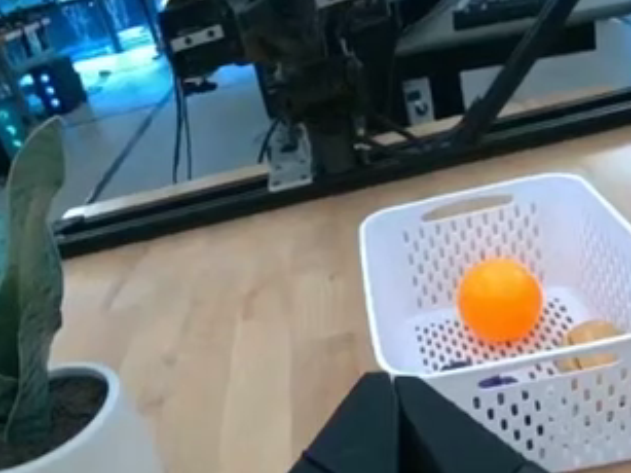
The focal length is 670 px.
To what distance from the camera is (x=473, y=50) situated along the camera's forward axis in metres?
1.01

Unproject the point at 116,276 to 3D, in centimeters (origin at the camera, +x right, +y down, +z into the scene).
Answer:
(-20.3, 4.2, 68.7)

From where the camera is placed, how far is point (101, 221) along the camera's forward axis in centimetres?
79.2

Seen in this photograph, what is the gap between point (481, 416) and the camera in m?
0.31

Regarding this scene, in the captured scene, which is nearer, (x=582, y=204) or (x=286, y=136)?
(x=582, y=204)

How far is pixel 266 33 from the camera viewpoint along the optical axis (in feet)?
1.72

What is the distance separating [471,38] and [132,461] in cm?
82.6

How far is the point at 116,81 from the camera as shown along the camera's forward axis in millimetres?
4439

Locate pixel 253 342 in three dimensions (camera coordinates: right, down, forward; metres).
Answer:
(-0.047, 0.082, 0.511)

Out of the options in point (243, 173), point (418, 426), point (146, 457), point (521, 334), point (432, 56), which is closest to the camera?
point (418, 426)

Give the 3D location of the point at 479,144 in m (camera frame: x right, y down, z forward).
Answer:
(0.178, -0.097, 0.721)

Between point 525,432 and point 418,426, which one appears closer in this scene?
point 418,426

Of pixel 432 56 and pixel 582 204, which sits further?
pixel 432 56

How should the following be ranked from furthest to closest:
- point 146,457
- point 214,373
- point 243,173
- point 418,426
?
point 243,173 > point 214,373 > point 146,457 > point 418,426

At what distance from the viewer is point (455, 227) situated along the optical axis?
0.46 metres

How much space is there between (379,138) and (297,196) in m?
0.15

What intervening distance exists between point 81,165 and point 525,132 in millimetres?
3370

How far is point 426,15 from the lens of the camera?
3.705 feet

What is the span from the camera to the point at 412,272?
466 millimetres

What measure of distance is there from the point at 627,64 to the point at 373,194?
0.42 m

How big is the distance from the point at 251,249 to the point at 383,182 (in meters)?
0.17

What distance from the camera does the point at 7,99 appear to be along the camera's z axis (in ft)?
13.79

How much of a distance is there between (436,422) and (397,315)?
1.288ft
